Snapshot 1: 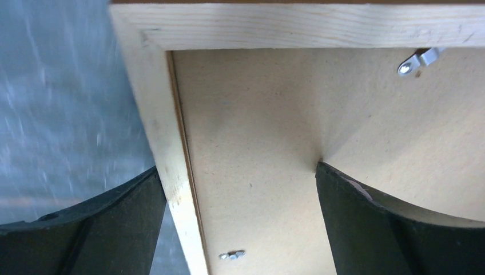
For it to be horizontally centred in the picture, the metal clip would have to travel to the left.
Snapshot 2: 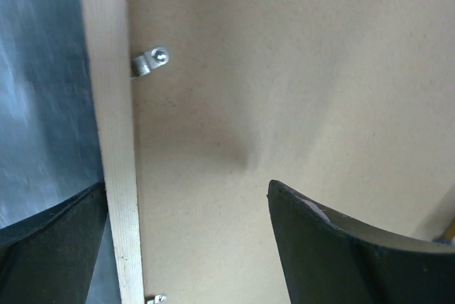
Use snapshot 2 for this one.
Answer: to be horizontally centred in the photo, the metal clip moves right.
